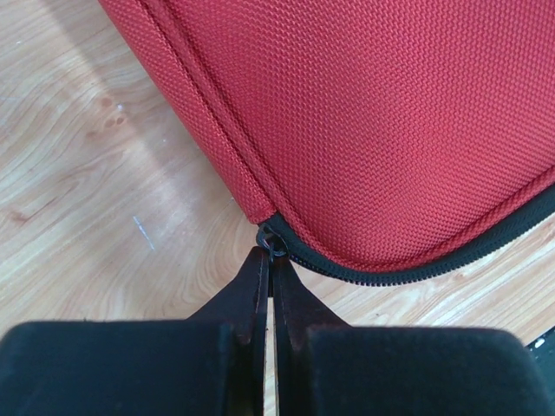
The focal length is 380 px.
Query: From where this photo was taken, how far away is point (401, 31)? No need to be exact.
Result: approximately 4 in
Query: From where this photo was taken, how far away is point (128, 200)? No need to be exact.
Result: approximately 8 in
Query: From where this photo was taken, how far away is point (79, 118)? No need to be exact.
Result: approximately 8 in
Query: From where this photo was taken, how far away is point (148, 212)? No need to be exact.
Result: approximately 8 in
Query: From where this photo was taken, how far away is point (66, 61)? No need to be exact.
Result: approximately 7 in
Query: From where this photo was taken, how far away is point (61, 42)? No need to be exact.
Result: approximately 7 in
